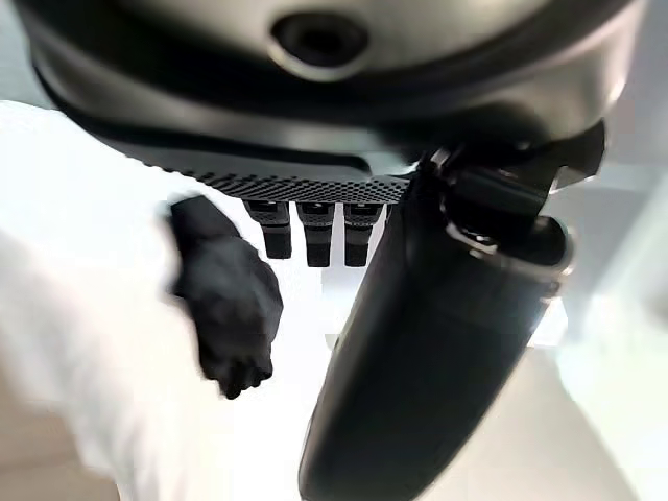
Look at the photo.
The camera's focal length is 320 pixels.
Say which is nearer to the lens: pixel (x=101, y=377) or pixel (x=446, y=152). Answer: pixel (x=446, y=152)
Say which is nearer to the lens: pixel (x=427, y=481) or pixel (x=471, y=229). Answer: pixel (x=471, y=229)
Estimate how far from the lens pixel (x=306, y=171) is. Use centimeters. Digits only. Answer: 7.0
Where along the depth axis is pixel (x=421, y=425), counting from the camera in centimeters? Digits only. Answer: 7.5
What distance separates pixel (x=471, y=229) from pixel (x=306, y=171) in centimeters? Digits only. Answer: 3.7
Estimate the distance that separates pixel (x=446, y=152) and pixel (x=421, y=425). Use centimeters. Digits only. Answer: 6.2
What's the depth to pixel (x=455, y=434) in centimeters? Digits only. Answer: 7.5
